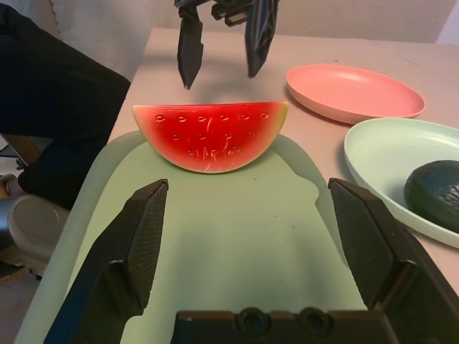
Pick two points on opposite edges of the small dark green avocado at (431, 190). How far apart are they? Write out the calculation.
Physical span ≈ 4.4 cm
Edge pixels: (431, 163), (431, 221)
Apparent span = 221 - 163 = 58 px
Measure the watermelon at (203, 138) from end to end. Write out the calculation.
Physical span ≈ 11.7 cm
Edge pixels: (148, 140), (275, 136)
Apparent span = sqrt((275 - 148)^2 + (140 - 136)^2) = 127 px
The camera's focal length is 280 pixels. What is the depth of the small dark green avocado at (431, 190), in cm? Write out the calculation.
Distance = focal length * physical span / apparent span = 280 * 4.4 / 58 = 21.2 cm
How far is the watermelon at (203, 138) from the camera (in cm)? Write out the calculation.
Distance = focal length * physical span / apparent span = 280 * 11.7 / 127 = 25.8 cm
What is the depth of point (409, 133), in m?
0.34
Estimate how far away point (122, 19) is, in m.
0.87
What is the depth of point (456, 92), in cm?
46.6
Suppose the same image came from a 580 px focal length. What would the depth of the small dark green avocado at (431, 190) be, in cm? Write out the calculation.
Distance = focal length * physical span / apparent span = 580 * 4.4 / 58 = 44.0 cm
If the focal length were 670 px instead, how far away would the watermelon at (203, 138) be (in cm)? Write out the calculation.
Distance = focal length * physical span / apparent span = 670 * 11.7 / 127 = 61.7 cm
